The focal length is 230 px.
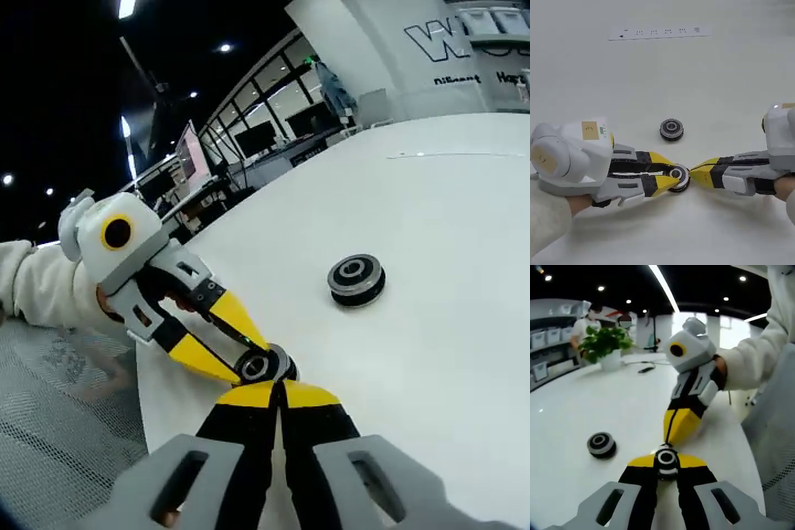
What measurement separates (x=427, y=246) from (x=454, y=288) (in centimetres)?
5.6

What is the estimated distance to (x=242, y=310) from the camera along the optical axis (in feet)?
0.500

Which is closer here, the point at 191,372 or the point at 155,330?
the point at 155,330

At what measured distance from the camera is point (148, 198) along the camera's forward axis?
335.3 centimetres

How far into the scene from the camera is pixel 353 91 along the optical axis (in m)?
1.824

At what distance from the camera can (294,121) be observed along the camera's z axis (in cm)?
303.9

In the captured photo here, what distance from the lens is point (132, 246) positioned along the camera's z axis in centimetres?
16.5

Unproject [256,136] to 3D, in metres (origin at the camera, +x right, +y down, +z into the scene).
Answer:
(-0.107, -1.544, 2.506)

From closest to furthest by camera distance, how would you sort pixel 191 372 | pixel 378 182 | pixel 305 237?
1. pixel 191 372
2. pixel 305 237
3. pixel 378 182

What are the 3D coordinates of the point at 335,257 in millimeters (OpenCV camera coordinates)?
(69, -7, 224)

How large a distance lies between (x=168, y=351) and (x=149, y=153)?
1091 millimetres

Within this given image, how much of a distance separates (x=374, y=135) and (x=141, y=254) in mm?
893

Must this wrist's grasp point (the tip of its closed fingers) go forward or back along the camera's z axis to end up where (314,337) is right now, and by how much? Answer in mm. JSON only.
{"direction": "forward", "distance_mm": 34}

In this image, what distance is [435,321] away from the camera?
110mm

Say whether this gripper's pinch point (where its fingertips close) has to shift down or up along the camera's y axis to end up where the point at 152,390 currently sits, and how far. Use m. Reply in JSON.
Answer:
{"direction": "down", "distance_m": 0.062}

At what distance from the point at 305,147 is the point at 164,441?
236.8cm

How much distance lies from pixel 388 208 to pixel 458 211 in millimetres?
91

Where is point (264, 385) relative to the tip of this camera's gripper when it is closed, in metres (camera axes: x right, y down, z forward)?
(-0.008, -0.009, -0.025)

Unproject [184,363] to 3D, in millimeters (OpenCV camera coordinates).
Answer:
(-51, 63, 133)

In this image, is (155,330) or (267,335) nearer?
(155,330)

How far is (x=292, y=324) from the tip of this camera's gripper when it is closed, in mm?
60

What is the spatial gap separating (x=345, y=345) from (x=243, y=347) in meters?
0.087

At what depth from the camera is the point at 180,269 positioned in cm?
18.4

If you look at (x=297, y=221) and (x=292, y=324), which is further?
(x=297, y=221)

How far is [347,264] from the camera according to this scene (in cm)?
17.1

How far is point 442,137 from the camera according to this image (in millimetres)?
370

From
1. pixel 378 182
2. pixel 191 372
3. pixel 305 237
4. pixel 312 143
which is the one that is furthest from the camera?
pixel 312 143
